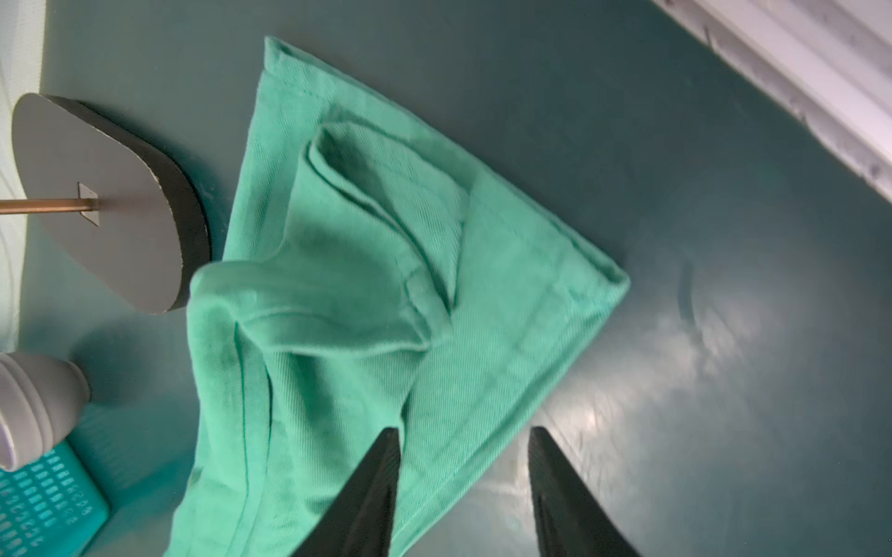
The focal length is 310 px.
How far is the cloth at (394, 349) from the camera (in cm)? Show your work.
Actual size ~ 17.3 cm
Edge pixels: (191, 287), (544, 396)
Apparent size = sqrt((544 - 191)**2 + (396 - 287)**2) = 369 px
Depth = focal length * actual size / apparent size = 310 * 17.3 / 369 = 14.5 cm
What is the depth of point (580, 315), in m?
0.14
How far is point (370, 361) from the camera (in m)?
0.16
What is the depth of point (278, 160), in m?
0.18
